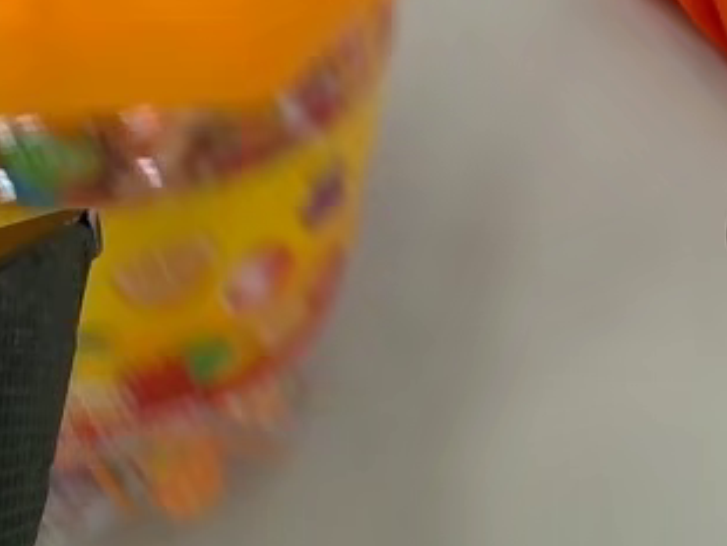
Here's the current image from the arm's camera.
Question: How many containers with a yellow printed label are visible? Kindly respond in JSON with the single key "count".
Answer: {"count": 1}

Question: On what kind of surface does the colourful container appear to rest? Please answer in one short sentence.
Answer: It appears to rest on a plain, light grey surface.

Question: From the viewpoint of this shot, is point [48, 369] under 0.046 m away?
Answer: no

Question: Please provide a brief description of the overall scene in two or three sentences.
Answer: A blurred container with an orange top and a yellow and red printed label fills the left side of the view, with multicoloured contents visible through its clear parts. A dark, textured gripper finger enters at the left edge. The remainder is mostly a plain grey surface, with a small part of a red-orange object in the upper right corner.

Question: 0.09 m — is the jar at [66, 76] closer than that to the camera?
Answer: no

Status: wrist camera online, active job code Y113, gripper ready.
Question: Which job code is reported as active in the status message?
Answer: Job code Y113

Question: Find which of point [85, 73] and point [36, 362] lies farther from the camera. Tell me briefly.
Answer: In this photo, of point [85, 73] and point [36, 362], the more distant one is point [85, 73].

